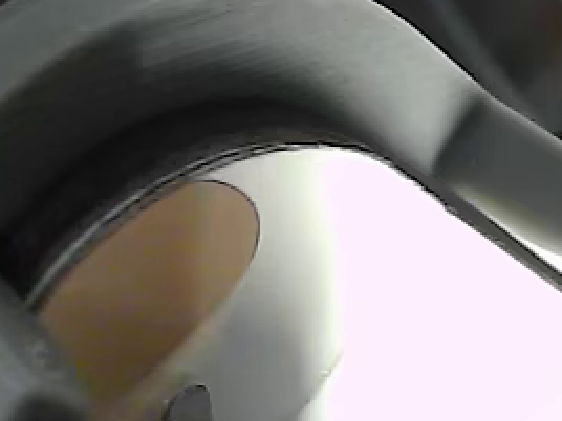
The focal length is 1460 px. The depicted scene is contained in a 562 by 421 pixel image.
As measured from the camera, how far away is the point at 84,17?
0.105 meters

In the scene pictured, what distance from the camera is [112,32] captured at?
10.4 cm

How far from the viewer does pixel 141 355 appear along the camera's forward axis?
11.1 cm

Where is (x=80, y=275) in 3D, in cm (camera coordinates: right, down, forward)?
(-1.4, 0.5, 10.3)

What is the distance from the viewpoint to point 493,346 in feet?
0.460

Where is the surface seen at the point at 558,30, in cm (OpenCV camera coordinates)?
(5.7, -3.8, 29.6)

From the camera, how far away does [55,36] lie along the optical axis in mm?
104

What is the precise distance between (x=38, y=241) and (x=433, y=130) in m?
0.041

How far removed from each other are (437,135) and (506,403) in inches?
1.28

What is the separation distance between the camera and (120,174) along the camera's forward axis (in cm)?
10.6

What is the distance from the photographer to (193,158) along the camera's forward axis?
10.7 cm

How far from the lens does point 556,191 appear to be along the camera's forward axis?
0.125 metres

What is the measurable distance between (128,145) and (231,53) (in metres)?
0.011

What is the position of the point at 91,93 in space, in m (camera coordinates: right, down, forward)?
(-0.014, -0.009, 0.106)

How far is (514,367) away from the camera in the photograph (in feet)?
0.473
